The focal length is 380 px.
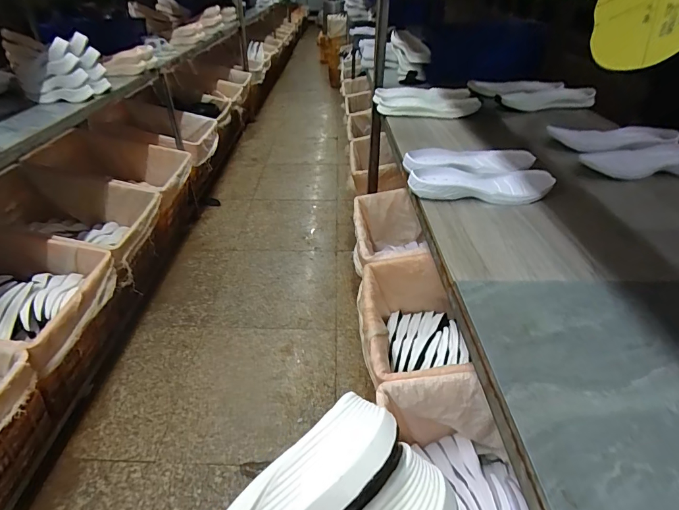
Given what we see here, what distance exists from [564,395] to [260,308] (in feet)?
5.315

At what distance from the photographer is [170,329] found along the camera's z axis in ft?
5.868

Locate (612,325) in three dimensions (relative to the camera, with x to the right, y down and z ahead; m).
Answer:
(0.353, 0.092, 0.523)

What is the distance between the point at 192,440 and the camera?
1.325 metres

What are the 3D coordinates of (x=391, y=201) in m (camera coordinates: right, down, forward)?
(0.229, -0.237, 1.736)

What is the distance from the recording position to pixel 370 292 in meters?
1.228

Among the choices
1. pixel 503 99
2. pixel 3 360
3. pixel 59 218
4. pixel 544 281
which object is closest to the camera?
pixel 544 281

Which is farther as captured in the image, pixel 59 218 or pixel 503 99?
pixel 59 218

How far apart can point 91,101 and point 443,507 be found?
1.937 meters

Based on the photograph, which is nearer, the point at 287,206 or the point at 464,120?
the point at 464,120

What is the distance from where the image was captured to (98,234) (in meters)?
1.817

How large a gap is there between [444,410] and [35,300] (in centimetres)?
133.9

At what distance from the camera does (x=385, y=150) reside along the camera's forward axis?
224.9 centimetres

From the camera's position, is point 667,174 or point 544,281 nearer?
point 544,281

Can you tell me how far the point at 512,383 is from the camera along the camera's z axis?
0.443 metres

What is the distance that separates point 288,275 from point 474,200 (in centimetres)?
147.5

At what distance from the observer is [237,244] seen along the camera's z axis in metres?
2.449

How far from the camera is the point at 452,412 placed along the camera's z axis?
929mm

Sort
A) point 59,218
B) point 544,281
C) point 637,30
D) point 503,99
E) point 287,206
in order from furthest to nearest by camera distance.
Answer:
point 287,206
point 59,218
point 503,99
point 544,281
point 637,30

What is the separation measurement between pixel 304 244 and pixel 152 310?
3.148 ft

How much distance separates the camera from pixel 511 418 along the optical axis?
1.375ft

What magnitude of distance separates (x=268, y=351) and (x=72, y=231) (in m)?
1.145

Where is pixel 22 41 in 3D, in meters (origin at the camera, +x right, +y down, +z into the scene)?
(-1.621, -1.086, 1.850)
